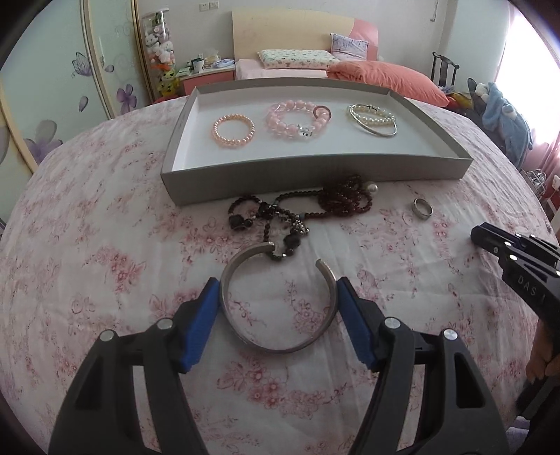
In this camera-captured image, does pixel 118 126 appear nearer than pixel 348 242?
No

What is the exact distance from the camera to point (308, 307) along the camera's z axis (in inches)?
4.66

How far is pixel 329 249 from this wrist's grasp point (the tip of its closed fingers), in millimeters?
41

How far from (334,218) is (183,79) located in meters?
1.917

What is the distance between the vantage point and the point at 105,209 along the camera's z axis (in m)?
0.157

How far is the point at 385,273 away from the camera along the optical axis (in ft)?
0.428

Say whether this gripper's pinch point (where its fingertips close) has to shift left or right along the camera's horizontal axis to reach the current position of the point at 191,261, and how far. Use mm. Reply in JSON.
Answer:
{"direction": "left", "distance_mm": 57}

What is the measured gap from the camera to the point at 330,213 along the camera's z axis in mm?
157

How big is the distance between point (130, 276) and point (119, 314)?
0.029 meters

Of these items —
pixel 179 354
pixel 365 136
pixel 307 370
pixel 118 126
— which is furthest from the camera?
pixel 118 126

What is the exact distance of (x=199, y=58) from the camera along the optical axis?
1.404m

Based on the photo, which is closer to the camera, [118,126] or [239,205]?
[239,205]

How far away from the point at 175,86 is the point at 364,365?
2145 millimetres

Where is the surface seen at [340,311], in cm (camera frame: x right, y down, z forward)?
(3.3, 4.5, 10.9)

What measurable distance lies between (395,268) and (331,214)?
0.205ft

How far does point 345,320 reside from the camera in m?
0.098

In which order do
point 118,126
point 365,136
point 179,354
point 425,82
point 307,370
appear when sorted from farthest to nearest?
point 425,82 → point 118,126 → point 365,136 → point 307,370 → point 179,354

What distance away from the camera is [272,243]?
13.4cm

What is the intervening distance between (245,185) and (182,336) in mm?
113

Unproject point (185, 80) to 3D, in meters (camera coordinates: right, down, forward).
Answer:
(-0.788, -1.240, 1.363)

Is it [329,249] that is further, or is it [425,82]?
[425,82]

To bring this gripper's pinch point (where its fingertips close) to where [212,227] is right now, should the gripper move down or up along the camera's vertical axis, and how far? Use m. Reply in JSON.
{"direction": "up", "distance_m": 0.035}

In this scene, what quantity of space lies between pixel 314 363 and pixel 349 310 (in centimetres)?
3.7

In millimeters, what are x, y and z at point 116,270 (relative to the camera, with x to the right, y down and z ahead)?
(-121, 31, 124)

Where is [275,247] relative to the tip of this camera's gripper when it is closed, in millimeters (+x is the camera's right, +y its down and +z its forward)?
(-2, -23, 5)

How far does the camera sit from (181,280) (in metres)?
0.125

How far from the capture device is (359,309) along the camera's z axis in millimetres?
86
